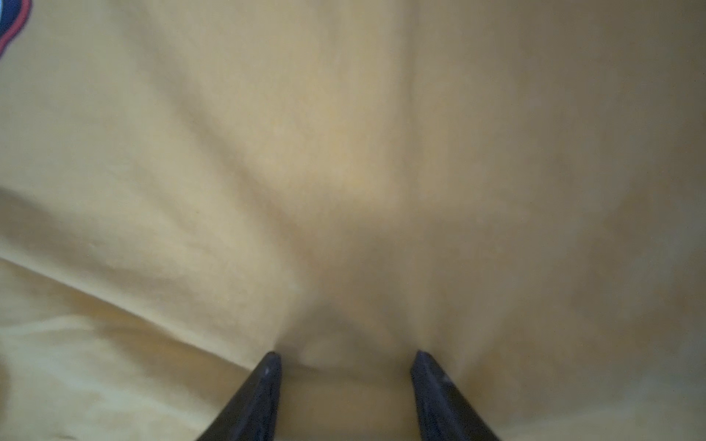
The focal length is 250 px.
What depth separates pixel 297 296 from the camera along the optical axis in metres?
0.096

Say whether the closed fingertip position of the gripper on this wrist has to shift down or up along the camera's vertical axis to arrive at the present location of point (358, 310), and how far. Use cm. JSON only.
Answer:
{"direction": "up", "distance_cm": 1.9}

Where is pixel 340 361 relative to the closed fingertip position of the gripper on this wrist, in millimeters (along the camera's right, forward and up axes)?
(0, 4, -1)

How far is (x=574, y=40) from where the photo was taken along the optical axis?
0.084 m

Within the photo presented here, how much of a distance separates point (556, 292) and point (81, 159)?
0.184m

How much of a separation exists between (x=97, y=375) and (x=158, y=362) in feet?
0.086

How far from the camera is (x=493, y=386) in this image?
9.6cm

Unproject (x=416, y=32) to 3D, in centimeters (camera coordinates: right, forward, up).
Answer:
(2.5, 8.6, 6.2)

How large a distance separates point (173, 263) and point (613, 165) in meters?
0.163

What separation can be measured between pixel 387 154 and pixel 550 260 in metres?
0.069

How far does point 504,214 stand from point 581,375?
0.064m

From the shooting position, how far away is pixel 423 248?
0.093 m

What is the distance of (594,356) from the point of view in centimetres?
9.2

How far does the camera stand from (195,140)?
0.093 meters

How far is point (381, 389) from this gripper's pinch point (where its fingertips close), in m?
0.020

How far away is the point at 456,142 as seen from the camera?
0.089 meters

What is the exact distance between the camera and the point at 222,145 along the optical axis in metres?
0.092

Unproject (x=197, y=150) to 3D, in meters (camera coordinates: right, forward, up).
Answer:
(-0.055, 0.093, 0.025)

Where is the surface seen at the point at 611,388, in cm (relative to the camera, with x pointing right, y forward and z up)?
(9.9, 9.1, -5.7)

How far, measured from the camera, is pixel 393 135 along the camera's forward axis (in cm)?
8.9

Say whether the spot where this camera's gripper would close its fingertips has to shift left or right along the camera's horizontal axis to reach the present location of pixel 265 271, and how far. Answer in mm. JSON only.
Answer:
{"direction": "left", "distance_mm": 29}

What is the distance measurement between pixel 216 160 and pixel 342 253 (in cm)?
5.7
